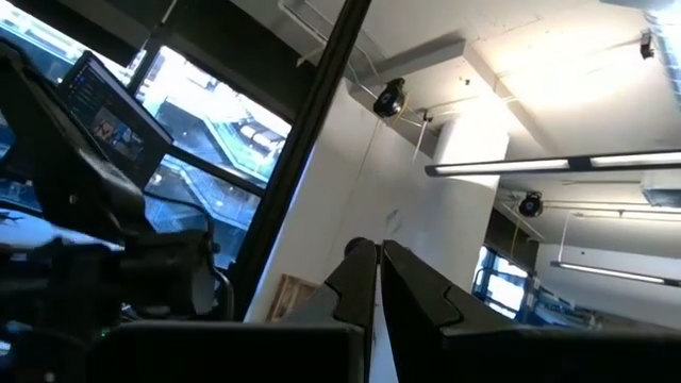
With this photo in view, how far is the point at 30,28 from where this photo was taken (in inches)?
95.72

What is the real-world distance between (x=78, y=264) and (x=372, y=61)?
11.274 feet

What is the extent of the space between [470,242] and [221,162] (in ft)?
7.931

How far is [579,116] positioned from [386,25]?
1.886 metres

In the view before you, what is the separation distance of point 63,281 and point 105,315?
52 mm

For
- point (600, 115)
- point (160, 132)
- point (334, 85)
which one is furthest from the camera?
point (600, 115)

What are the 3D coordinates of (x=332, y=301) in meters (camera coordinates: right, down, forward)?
(-0.002, 0.020, 0.066)

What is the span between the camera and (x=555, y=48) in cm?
252.0

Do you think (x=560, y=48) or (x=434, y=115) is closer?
(x=560, y=48)

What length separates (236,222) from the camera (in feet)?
10.706

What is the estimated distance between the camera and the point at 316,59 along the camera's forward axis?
3471mm

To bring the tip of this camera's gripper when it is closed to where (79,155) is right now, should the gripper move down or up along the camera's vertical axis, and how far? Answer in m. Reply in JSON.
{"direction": "up", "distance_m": 0.057}

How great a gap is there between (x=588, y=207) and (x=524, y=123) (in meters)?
2.143

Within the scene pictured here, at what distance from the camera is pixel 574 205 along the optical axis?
460.2 centimetres

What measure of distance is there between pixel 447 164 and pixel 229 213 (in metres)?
2.059

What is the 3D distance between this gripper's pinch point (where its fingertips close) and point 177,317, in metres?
0.270

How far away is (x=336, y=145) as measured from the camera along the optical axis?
3.338m

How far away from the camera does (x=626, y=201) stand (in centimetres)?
408.4

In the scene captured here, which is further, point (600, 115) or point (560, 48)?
point (600, 115)

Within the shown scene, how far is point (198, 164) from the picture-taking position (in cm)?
309.2

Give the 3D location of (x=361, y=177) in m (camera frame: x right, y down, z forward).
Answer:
(0.172, -0.176, 3.415)

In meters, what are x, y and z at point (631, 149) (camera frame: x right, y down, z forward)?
(2.666, -0.422, 3.158)

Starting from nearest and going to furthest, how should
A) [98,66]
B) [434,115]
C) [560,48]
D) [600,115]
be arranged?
[98,66]
[560,48]
[600,115]
[434,115]

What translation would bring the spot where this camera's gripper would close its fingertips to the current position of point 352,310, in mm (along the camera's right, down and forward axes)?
(-8, 2, -47)

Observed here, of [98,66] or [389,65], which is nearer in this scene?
[98,66]

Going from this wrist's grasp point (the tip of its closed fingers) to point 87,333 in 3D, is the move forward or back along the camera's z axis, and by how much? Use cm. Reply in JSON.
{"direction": "forward", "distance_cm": 17.6}

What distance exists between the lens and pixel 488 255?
5189mm
